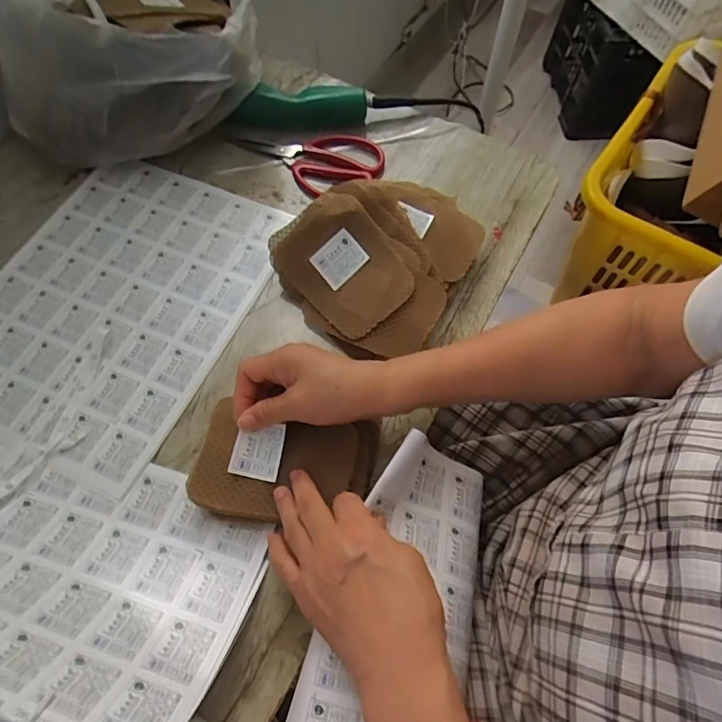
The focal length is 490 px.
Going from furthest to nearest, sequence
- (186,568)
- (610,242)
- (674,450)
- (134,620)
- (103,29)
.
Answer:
(610,242) > (103,29) > (186,568) > (134,620) > (674,450)

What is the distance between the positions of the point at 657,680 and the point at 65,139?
2.129ft

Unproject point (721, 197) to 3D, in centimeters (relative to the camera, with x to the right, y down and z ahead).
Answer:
(50.5, -22.8, 68.5)

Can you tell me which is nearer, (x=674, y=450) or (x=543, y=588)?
(x=674, y=450)

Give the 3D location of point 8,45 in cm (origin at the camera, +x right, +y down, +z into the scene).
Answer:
(-33.5, -30.0, 46.5)

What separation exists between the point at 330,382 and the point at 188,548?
174 millimetres

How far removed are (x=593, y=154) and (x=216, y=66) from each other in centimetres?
124.4

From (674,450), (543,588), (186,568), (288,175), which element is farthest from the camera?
(288,175)

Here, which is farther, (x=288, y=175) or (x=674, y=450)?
(x=288, y=175)

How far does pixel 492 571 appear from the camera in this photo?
0.413 m

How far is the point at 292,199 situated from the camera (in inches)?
21.83

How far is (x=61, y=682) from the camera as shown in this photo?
0.285m

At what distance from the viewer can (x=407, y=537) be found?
0.373 meters

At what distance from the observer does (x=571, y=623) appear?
0.802ft

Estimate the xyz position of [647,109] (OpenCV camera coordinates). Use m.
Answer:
(0.502, -0.439, 0.856)

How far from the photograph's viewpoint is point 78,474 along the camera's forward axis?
413mm

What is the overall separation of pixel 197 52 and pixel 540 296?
3.014 feet

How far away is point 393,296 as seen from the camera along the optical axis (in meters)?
0.444

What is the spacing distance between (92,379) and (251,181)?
281 mm

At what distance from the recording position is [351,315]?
457 millimetres

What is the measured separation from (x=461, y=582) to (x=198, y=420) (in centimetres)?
25.8

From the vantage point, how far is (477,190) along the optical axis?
1.846ft

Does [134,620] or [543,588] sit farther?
[134,620]
